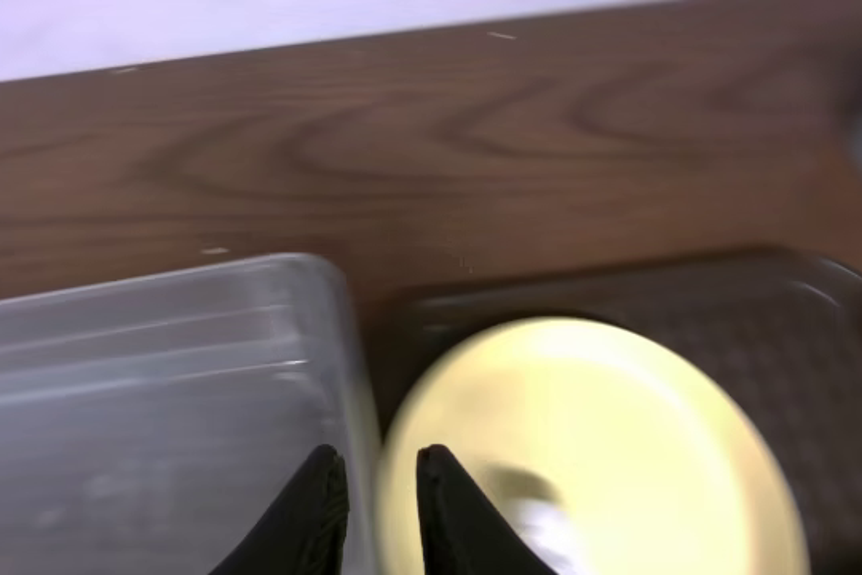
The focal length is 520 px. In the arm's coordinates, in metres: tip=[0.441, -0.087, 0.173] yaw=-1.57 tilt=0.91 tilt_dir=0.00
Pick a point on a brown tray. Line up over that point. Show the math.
Brown tray: at (767, 313)
Going straight down, the gripper lands at: (370, 512)
Offset right in the picture: about 0.228 m
Offset up in the picture: about 0.107 m
Picture right, in the arm's axes = (cos(yaw), sin(yaw)) = (cos(-1.57), sin(-1.57)) = (0.001, -1.000)
Picture up, in the arm's axes = (-sin(yaw), cos(yaw)) = (1.000, 0.001)
Move = offset right * picture right + offset up * picture up = 0.228 * (0.001, -1.000) + 0.107 * (1.000, 0.001) = (0.107, -0.228) m
Goal = tip + move = (0.441, -0.087) + (0.107, -0.228) = (0.548, -0.315) m
Distance to move = sqrt(0.107^2 + (-0.228)^2) = 0.252 m
Lined up to begin with (within 0.02 m)? 0.252 >= 0.02, so no
